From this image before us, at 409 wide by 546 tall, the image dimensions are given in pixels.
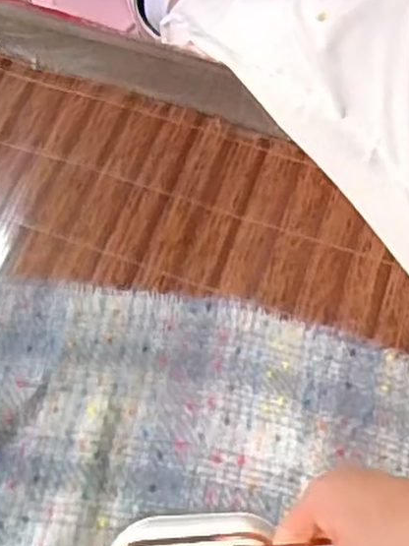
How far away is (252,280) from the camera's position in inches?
21.14

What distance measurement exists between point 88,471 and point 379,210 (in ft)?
0.902

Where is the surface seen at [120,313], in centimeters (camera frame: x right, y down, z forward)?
(-6.0, 2.8, 52.5)

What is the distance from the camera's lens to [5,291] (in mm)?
529

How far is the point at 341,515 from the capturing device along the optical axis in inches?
14.74

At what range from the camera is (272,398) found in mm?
499

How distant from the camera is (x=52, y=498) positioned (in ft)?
1.601

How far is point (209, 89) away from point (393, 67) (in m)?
0.162

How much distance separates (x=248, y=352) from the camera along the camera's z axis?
0.513m

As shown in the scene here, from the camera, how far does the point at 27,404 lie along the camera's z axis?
0.505 m

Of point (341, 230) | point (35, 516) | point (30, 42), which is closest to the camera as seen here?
point (35, 516)

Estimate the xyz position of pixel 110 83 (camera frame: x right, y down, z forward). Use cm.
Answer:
(-8.1, -16.3, 59.0)

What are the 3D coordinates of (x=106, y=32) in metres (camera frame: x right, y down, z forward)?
(-0.089, -0.217, 0.618)

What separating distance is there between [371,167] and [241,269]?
0.414ft

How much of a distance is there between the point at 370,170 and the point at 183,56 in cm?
19.7

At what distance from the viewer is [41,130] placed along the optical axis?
0.589 m

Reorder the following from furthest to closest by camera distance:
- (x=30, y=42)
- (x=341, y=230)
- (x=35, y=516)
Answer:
(x=30, y=42), (x=341, y=230), (x=35, y=516)

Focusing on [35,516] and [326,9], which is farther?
[326,9]

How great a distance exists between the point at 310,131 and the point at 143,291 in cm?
18.4

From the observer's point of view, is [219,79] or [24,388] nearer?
[24,388]

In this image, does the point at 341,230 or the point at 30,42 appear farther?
the point at 30,42

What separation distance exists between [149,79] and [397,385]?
31.7 centimetres

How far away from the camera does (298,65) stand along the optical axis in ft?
1.817
